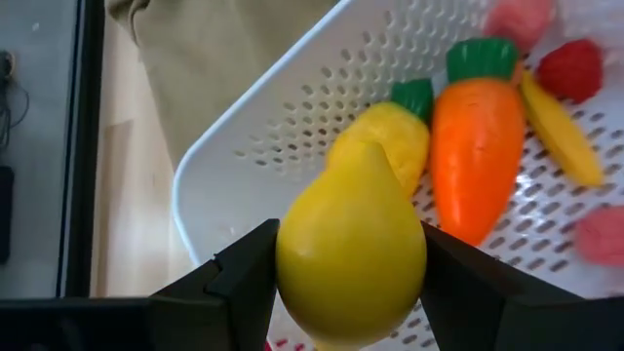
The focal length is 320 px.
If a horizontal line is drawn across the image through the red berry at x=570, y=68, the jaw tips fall below it.
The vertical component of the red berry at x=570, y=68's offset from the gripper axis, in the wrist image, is 5.4 cm up.
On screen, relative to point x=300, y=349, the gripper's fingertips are higher.
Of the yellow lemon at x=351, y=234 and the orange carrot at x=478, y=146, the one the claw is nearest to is the yellow lemon.
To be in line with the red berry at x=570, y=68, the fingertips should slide 10.3 cm to the right.
